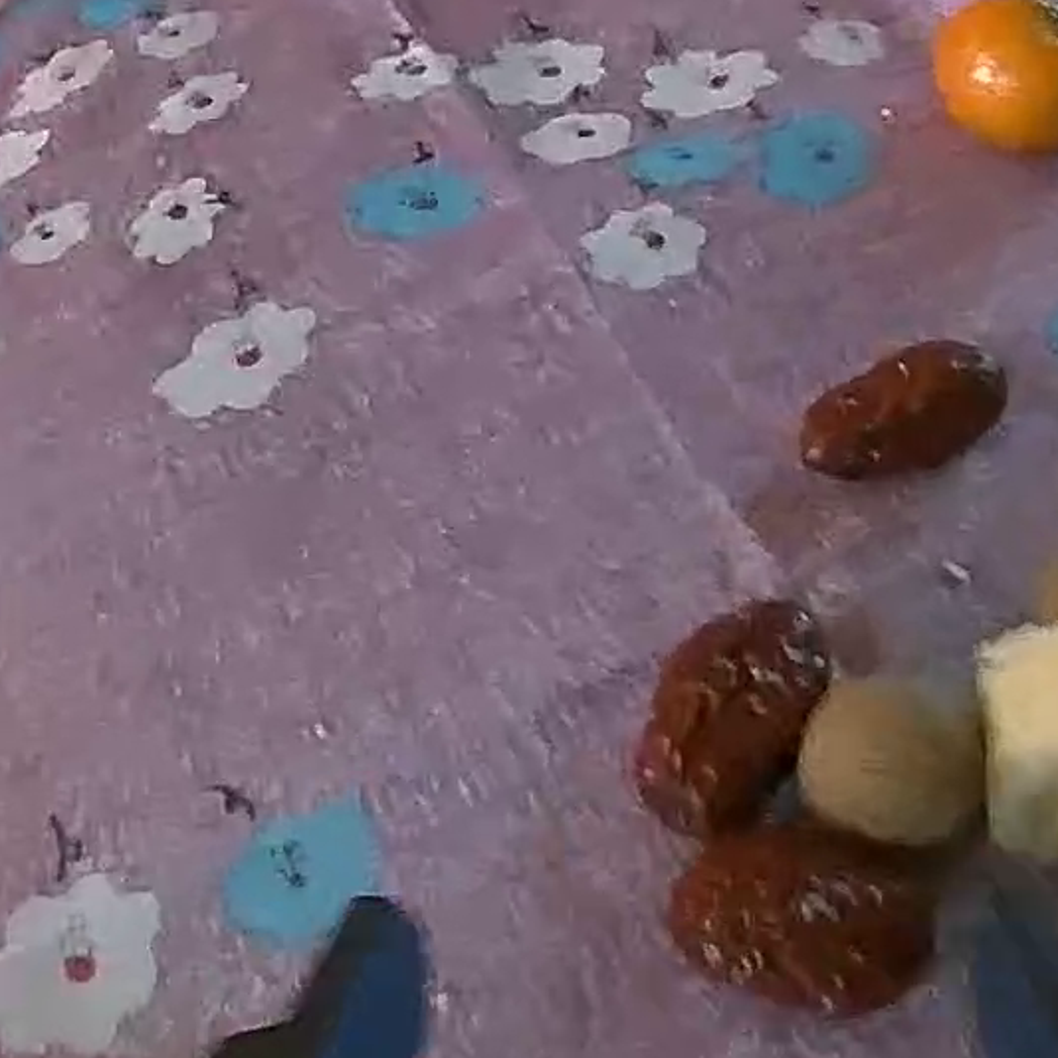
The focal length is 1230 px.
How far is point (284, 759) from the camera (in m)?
0.15
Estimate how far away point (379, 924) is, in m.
0.10
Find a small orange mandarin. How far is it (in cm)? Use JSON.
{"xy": [1025, 68], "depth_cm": 20.6}
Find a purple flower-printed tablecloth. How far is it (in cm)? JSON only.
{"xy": [4, 533], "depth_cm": 16.4}
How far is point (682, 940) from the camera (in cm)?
13.1
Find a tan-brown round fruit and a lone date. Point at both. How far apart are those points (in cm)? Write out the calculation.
Tan-brown round fruit: at (892, 759), depth ≈ 13.0 cm
Lone date: at (900, 411), depth ≈ 16.9 cm
Gap in the image plane ≈ 4.4 cm
Depth gap = 16.9 − 13.0 = 3.9 cm
Distance = √(gap in the image plane² + depth gap²) = √(4.4² + 3.9²) = 5.9 cm
